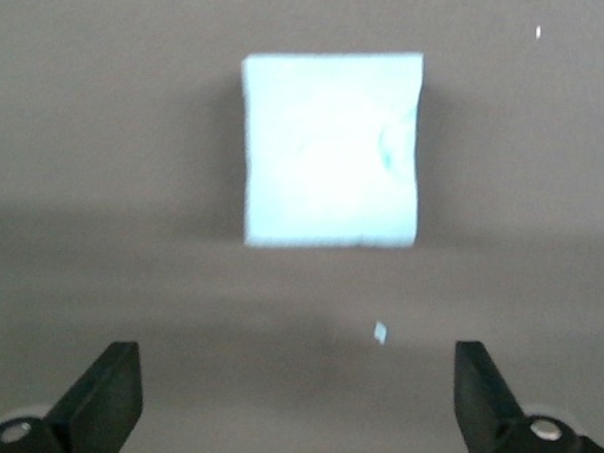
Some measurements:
Edge to edge, the light blue block at pixel x=329, y=117 spans 5.6 cm.
The z-distance from the camera to the light blue block at pixel x=329, y=117 is 17.9 cm.
